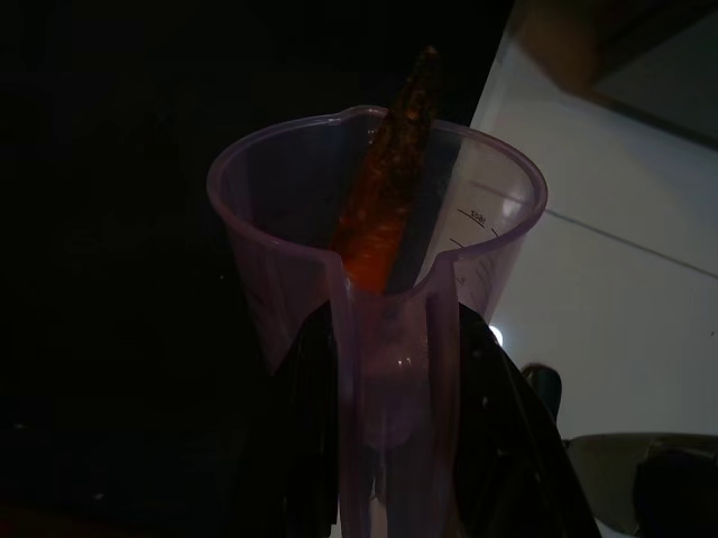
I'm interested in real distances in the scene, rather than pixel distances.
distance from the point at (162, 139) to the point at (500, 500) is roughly 51.2 centimetres
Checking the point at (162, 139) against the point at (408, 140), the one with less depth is the point at (408, 140).
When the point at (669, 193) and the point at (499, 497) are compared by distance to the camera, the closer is the point at (499, 497).
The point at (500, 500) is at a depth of 6.9 centimetres.
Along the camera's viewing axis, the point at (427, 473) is 8.4 centimetres out.
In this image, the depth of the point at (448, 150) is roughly 16.9 centimetres.
